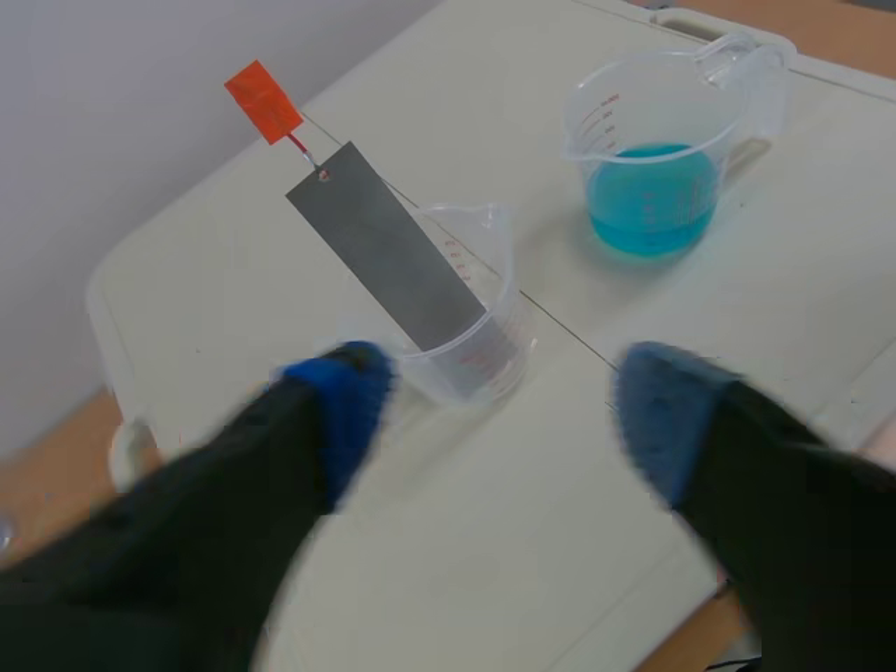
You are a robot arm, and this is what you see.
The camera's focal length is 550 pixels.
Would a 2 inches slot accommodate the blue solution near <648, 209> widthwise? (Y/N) N
